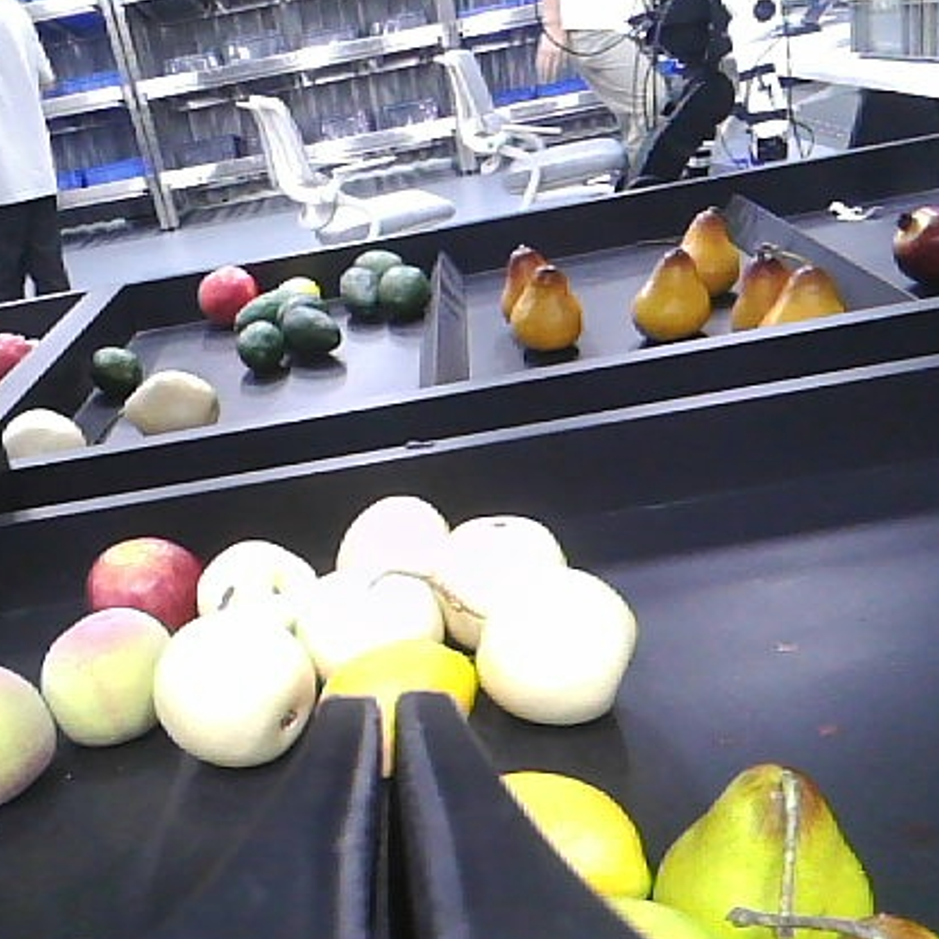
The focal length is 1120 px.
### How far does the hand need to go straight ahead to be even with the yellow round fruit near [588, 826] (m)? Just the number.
0.261

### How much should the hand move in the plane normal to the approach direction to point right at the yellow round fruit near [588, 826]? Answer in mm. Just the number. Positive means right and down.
[+85, +207]

